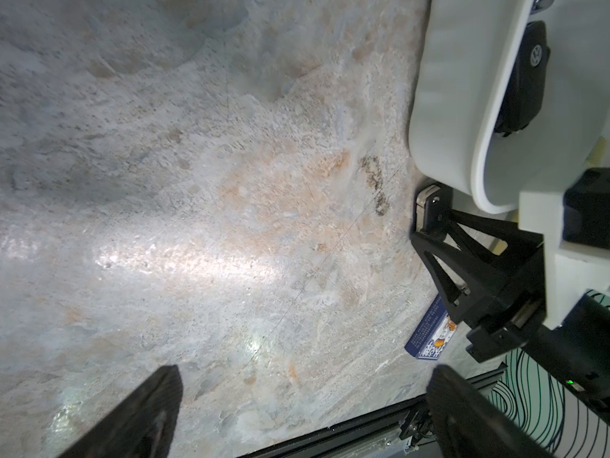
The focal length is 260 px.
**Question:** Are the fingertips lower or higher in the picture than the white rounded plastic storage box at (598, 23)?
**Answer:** In the picture, the fingertips appear lower than the white rounded plastic storage box at (598, 23).

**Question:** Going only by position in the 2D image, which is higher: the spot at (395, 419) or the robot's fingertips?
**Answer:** In the 2D image, the robot's fingertips appear higher than the spot at (395, 419).

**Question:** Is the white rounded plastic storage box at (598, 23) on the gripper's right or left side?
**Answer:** The answer is right.

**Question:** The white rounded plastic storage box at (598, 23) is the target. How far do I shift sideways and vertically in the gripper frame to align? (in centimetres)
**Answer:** Move 22.2 cm right and 12.7 cm up.

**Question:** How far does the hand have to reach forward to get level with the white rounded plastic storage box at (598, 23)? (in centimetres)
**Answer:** 17.7 cm or so.

